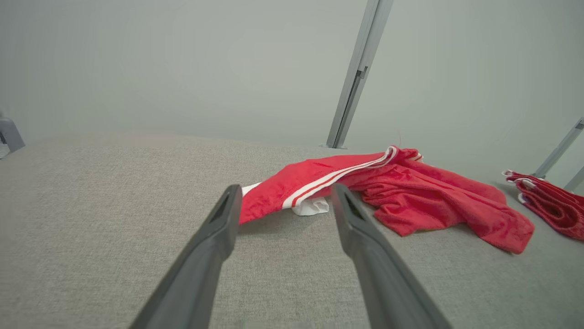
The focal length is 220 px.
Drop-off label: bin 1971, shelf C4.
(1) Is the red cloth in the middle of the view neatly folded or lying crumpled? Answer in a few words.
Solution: Lying crumpled
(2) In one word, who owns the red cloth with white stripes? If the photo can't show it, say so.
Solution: Unknown
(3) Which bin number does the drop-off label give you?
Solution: The label gives bin 1971.
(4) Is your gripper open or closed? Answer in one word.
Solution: Open
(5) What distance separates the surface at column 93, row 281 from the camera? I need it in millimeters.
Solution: 169 millimetres
